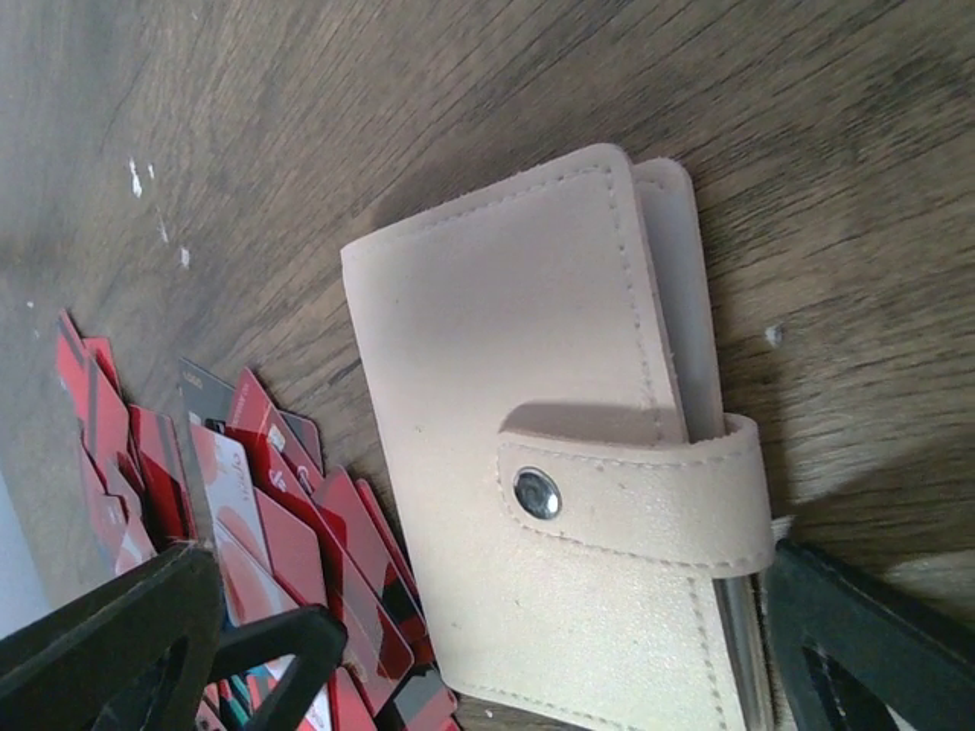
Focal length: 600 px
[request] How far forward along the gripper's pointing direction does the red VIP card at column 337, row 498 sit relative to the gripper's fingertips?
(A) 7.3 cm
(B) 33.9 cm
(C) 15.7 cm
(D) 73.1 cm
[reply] (A)
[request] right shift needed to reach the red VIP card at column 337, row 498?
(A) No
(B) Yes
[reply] (A)
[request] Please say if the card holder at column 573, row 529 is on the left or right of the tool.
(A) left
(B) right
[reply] (B)
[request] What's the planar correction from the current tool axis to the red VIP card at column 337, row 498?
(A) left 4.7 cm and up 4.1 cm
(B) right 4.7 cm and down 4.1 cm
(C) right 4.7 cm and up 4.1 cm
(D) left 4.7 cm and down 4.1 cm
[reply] (D)
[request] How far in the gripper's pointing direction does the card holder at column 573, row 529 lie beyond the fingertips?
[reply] 0.7 cm
